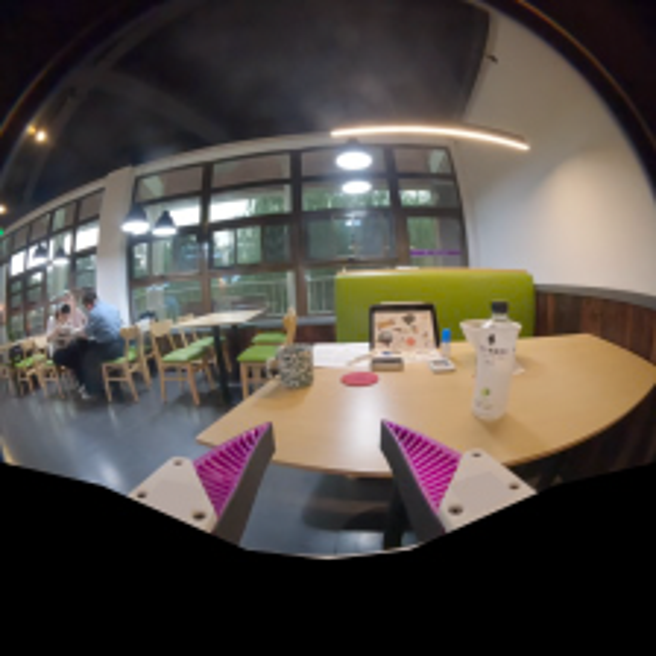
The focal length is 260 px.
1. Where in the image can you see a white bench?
Not in the image.
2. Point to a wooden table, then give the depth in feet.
[323, 434], 1.3 ft
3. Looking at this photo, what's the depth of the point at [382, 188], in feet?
7.9
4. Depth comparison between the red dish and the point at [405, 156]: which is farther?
point at [405, 156]
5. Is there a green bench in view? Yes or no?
Yes.
